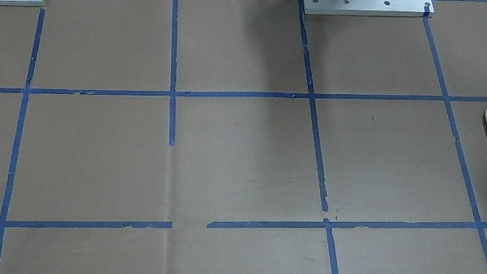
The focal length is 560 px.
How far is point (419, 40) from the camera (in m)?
1.05
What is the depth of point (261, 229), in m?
0.86
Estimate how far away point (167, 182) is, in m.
0.89
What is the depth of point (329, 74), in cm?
100.6
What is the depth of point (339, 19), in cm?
107.9
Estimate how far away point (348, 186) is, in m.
0.90
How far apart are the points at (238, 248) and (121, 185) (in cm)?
20.6
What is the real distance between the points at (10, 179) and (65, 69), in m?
0.22
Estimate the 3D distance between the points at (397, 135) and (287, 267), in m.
0.30
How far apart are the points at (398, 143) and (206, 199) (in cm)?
33.8
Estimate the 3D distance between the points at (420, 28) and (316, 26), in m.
0.20
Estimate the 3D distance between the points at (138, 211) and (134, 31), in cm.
35.3
